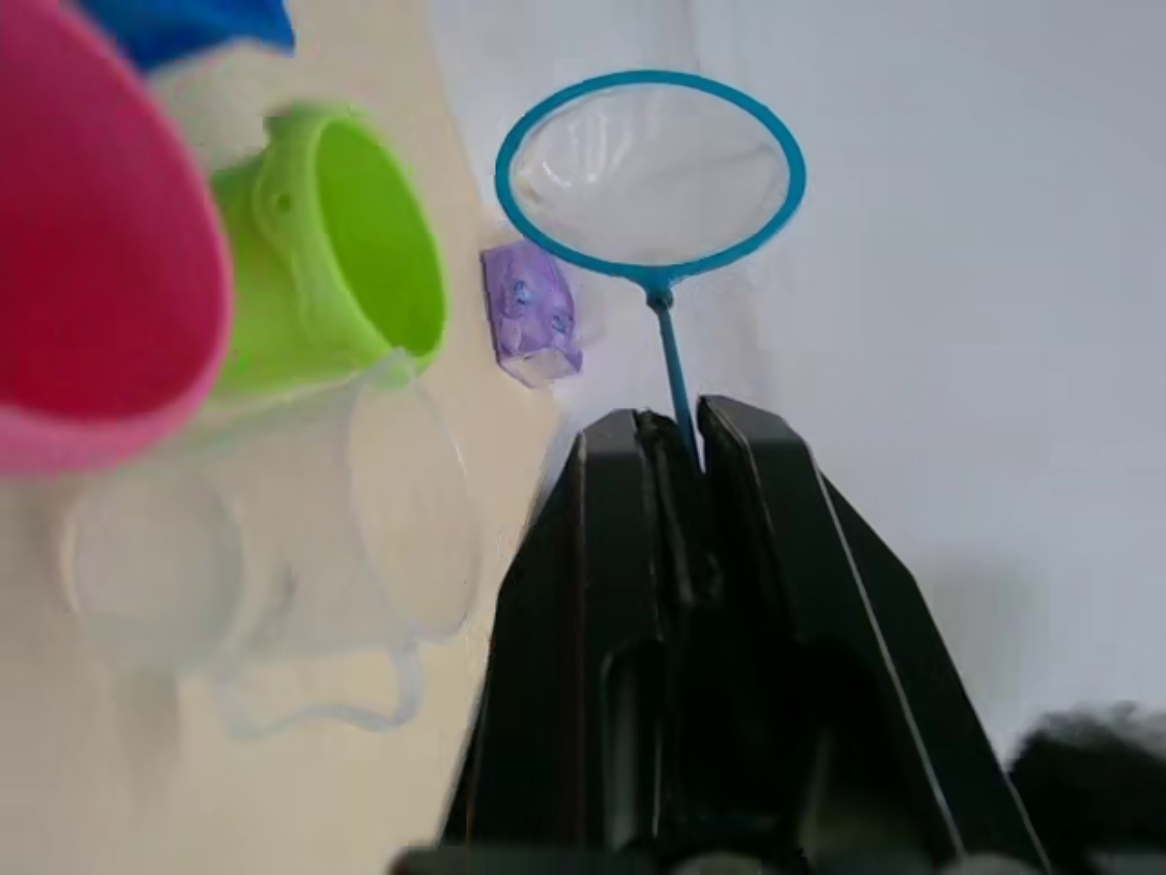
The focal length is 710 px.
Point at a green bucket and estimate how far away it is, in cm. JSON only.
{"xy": [294, 214], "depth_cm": 21.3}
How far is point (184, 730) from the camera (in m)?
0.236
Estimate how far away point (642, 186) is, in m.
0.167
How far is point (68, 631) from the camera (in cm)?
20.8
